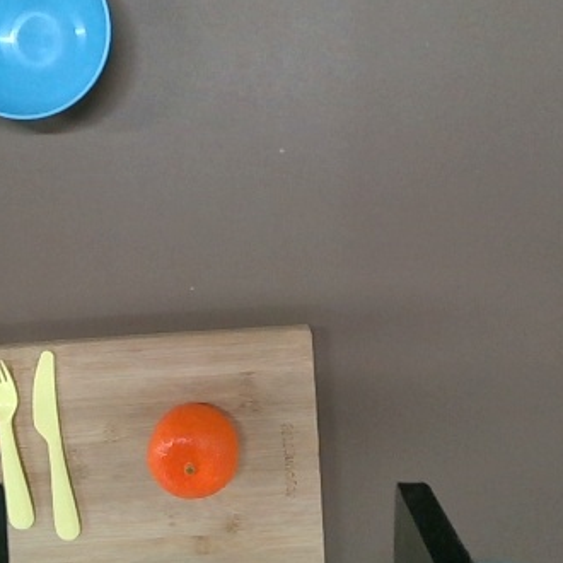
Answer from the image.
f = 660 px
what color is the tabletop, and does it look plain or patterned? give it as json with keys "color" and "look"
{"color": "grey-brown", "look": "plain"}
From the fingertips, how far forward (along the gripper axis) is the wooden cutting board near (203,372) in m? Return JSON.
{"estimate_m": 0.399}
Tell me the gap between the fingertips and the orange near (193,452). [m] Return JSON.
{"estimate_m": 0.367}
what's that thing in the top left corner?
it's a round blue bowl or dish, partly cut off by the edge of the picture.
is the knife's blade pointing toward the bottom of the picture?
no, the knife's blade points toward the top of the picture.
